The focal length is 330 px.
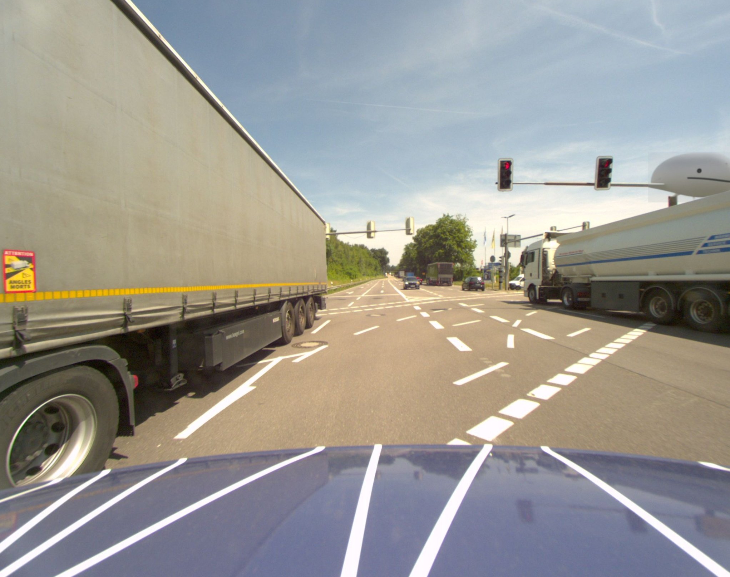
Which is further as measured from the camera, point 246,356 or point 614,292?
point 614,292

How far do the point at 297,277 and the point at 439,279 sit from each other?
4687 cm

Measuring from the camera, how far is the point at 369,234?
81.0ft

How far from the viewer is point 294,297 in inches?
329

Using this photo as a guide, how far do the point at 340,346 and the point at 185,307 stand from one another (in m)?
4.69

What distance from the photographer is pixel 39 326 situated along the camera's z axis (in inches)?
86.4

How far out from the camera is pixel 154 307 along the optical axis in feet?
10.8

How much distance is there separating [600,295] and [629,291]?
7.72 feet

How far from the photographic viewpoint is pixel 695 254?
7.93 m

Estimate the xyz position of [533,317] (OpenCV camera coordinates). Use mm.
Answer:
(7081, 1206, 13446)

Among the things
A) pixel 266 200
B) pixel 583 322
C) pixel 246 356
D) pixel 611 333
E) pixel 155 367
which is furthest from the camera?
pixel 583 322

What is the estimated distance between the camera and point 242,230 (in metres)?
5.37

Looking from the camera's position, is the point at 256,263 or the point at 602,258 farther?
the point at 602,258

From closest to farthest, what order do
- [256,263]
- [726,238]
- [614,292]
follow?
1. [256,263]
2. [726,238]
3. [614,292]

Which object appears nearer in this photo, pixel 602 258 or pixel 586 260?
pixel 602 258

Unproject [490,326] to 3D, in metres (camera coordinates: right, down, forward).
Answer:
(4.32, 1.31, 11.10)

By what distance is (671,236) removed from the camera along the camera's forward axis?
8.90m

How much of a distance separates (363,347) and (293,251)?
9.87 ft

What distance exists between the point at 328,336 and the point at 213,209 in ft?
19.6

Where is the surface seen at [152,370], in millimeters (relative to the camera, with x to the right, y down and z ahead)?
(-2475, 949, 3903)

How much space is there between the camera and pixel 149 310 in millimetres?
3192

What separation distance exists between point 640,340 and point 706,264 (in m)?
2.34

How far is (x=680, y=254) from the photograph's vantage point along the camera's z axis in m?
8.40
